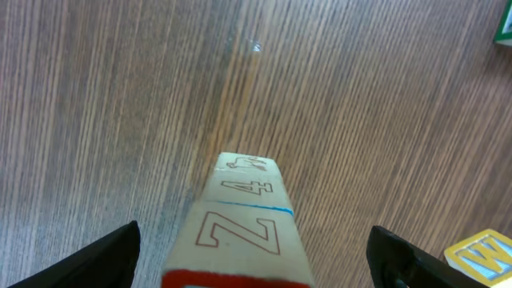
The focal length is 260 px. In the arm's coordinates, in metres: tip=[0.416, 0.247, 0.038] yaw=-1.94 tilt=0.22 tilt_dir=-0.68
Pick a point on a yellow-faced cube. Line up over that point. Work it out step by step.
Yellow-faced cube: at (478, 256)
Where the gripper would land: (247, 188)
Error right in the image ~ 0.123 m
Error up in the image ~ -0.035 m
Image right, in the arm's axes = (cos(yaw), sin(yaw)) = (cos(-1.94), sin(-1.94)) = (-0.361, -0.933)
Image up, in the arm's axes = (-sin(yaw), cos(yaw)) = (0.933, -0.361)
Move = error right * image right + error up * image up = 0.123 * (-0.361, -0.933) + (-0.035) * (0.933, -0.361) = (-0.077, -0.102) m
New position = tip + move = (0.416, 0.247) + (-0.077, -0.102) = (0.339, 0.145) m
Distance to move = sqrt((-0.077)**2 + (-0.102)**2) = 0.128 m
Lined up to begin with (within 0.02 m)? 0.128 >= 0.02, so no
